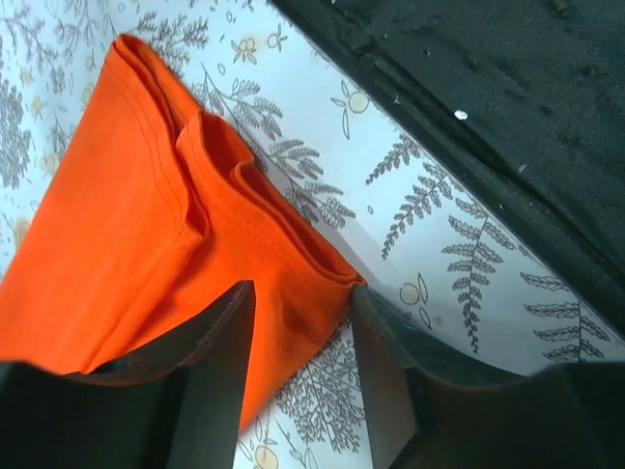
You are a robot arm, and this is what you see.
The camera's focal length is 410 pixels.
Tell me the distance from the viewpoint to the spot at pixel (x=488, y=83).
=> 0.129 m
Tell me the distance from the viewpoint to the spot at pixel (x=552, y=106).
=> 0.120 m
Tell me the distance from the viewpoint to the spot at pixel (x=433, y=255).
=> 0.138 m
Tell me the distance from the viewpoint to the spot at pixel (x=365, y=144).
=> 0.151 m
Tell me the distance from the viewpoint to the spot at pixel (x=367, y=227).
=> 0.151 m
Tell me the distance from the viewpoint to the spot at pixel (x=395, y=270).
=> 0.145 m
